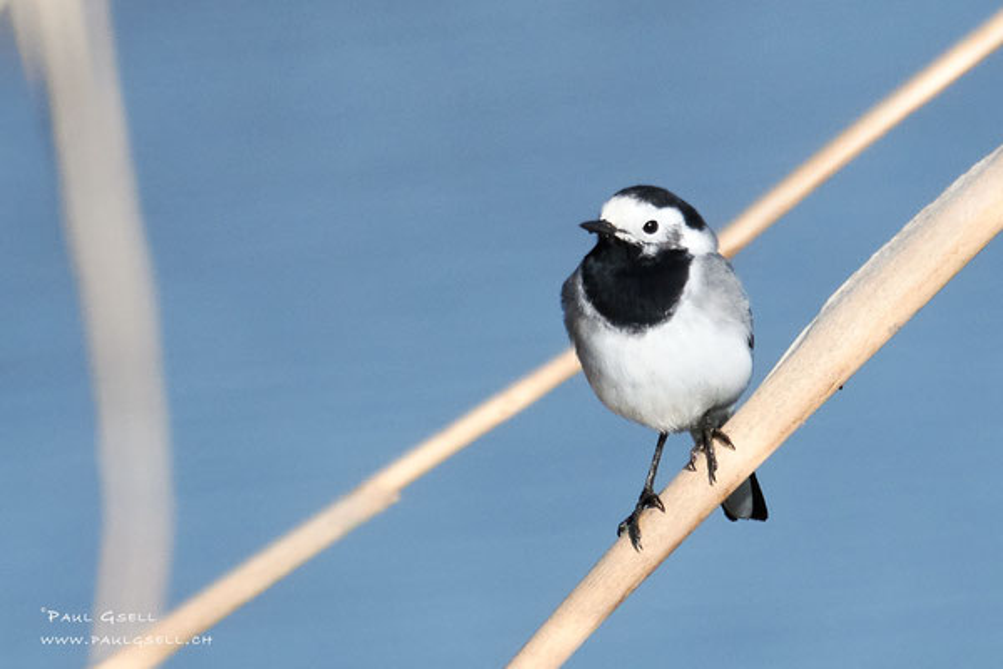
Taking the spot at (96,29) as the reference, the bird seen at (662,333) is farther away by 13.2 centimetres.
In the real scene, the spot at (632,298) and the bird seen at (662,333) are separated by 1.3 centimetres, point to point.
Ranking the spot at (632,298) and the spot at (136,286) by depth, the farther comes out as the spot at (632,298).
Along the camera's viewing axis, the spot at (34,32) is 39.8 centimetres out.
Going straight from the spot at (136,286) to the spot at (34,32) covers 6.1 centimetres.
